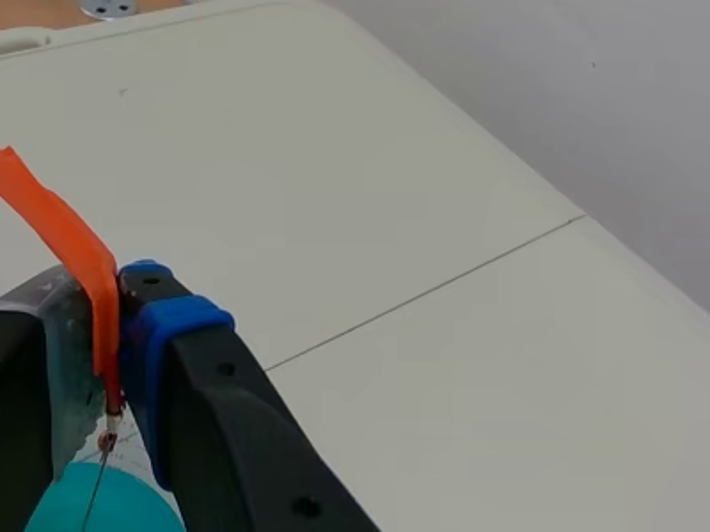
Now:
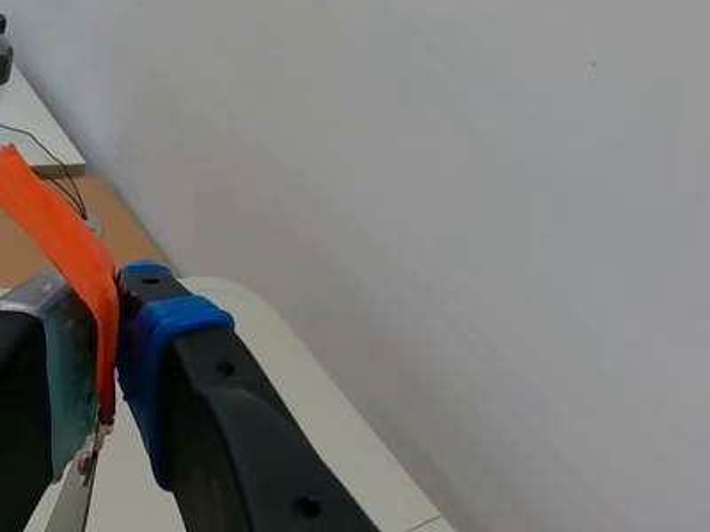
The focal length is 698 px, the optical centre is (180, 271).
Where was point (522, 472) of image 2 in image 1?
[669, 173]
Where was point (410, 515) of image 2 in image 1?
[547, 215]
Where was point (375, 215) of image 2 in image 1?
out of view
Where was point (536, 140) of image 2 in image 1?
out of view
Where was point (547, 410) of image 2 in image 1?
[705, 87]
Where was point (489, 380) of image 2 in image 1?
[623, 69]
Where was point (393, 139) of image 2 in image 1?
out of view
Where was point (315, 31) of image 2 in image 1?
out of view
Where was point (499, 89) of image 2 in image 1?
out of view
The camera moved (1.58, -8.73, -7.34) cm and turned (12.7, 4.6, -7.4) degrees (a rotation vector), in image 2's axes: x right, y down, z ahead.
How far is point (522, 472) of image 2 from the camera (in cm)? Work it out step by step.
Same point in image 1: (669, 173)
Lens distortion: too large to triangulate
Depth by eye ≈ 59.0 cm
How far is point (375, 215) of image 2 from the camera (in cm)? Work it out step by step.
Same point in image 1: out of view, so can't triangulate
Depth by eye ≈ 68.6 cm
